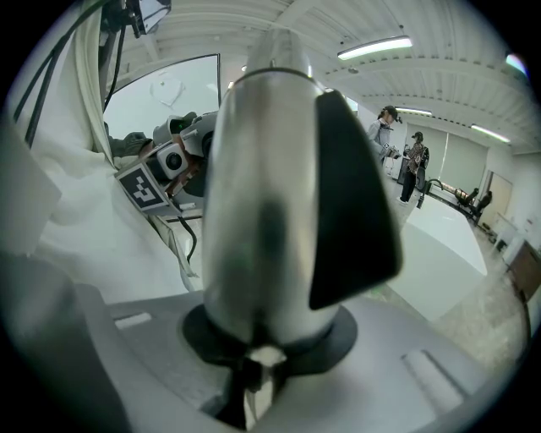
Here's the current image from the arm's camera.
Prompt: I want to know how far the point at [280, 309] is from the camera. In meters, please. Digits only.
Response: 0.059

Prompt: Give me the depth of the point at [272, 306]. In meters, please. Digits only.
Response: 0.060

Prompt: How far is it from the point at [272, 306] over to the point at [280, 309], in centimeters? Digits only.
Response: 0.4

